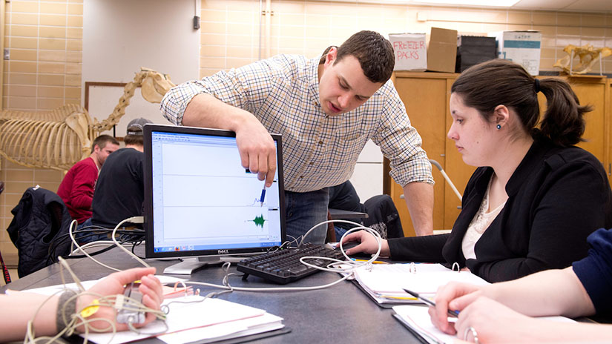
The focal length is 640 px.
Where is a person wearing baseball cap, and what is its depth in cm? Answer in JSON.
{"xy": [120, 183], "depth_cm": 365.8}
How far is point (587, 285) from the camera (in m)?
1.478
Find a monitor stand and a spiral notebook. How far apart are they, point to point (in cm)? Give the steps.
Monitor stand: at (192, 265), depth ≈ 187.6 cm
Spiral notebook: at (407, 278), depth ≈ 168.6 cm
Difference in the image plane ≈ 60.5 cm
Depth difference = 187.6 - 168.6 = 19.0 cm
Straight-line distance = sqrt(difference in the image plane^2 + depth difference^2) = sqrt(60.5^2 + 19.0^2) = 63.4 cm
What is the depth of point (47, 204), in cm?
304.9
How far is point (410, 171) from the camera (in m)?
2.722
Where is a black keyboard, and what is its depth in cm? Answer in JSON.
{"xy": [288, 263], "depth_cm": 180.1}
